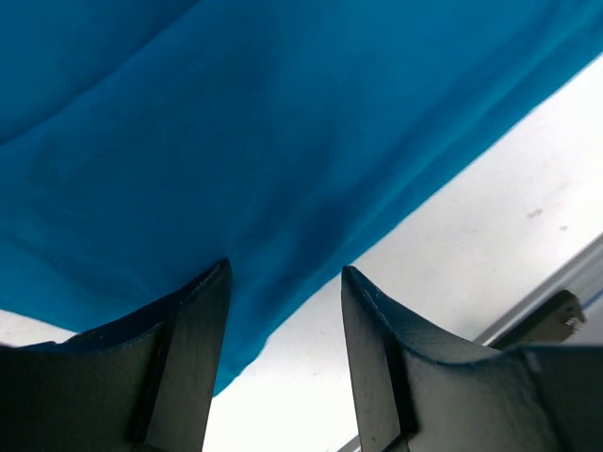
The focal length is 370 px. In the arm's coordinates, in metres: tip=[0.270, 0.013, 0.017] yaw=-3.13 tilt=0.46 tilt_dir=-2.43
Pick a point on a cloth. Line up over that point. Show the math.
Cloth: pixel (181, 136)
Going straight down, the gripper lands at: (276, 254)
Offset right in the image ≈ -0.030 m
Offset up in the image ≈ 0.056 m
Image right, in the arm's axes = (cos(yaw), sin(yaw)) = (cos(-3.13), sin(-3.13)) = (-1.000, -0.012)
Image up, in the arm's axes = (-sin(yaw), cos(yaw)) = (0.012, -1.000)
Move = offset right × image right + offset up × image up = -0.030 × (-1.000, -0.012) + 0.056 × (0.012, -1.000) = (0.031, -0.056) m
Target = tip + move = (0.270, 0.013) + (0.031, -0.056) = (0.301, -0.043) m
Length of the move = √(0.031² + (-0.056)²) = 0.064 m
Already lined up (within 0.02 m)? 0.064 ≥ 0.02, so no
